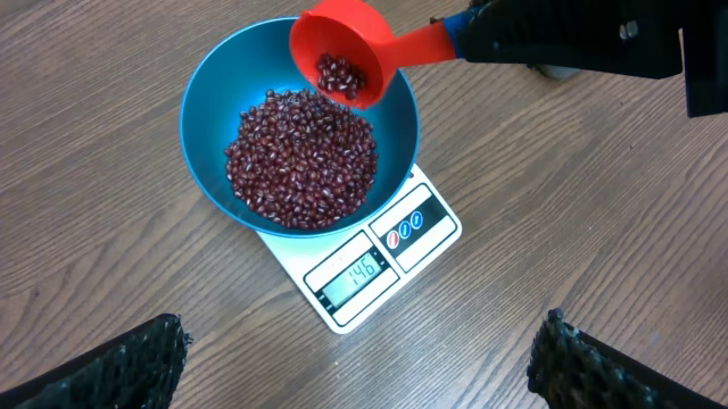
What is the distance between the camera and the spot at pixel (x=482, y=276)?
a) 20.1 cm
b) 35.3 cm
b
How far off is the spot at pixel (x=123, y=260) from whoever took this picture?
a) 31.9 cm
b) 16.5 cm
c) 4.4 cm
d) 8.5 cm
a
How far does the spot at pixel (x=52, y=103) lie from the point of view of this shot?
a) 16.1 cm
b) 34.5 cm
b
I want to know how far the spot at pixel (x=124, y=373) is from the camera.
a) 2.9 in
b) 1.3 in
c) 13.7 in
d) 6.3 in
a
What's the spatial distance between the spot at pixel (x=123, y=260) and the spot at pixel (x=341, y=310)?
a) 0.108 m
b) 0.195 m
b
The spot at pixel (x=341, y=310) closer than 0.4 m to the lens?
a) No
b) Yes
b
